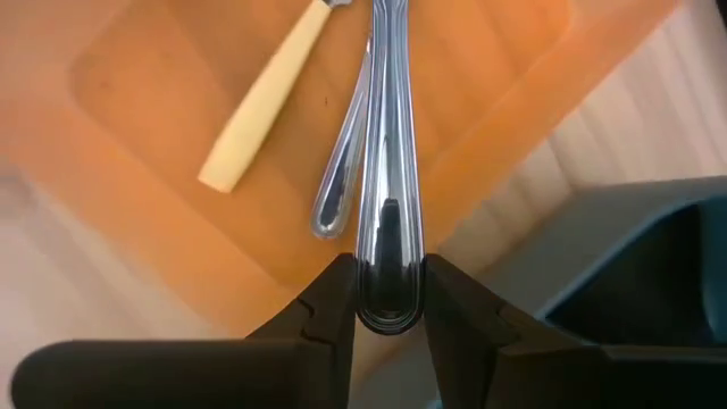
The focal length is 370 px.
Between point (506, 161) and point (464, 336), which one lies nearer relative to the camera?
point (464, 336)

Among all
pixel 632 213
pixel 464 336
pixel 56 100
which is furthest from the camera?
pixel 56 100

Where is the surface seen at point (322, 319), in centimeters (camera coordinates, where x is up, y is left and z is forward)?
(-2.0, 0.7, 6.6)

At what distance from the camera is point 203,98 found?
196mm

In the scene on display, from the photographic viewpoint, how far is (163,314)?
210 millimetres

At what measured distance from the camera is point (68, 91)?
189 millimetres

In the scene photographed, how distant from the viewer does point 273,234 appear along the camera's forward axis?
0.690 ft

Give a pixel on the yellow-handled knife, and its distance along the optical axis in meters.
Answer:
(268, 105), 0.188 meters

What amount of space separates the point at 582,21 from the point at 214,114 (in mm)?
216

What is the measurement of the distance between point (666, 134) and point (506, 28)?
125mm

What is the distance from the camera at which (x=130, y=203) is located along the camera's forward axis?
199mm

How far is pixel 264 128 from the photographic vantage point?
0.622ft

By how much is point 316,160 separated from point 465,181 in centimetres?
8.8

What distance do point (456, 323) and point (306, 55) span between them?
0.538 feet

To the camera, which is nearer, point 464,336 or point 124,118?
point 464,336

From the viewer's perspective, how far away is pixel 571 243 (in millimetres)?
179

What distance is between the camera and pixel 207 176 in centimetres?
19.0

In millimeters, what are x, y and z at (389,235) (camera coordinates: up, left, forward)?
(-8, -8, 107)

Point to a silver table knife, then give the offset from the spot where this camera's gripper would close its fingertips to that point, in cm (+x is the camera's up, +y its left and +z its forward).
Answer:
[389,135], offset (3.9, 0.2, -0.1)
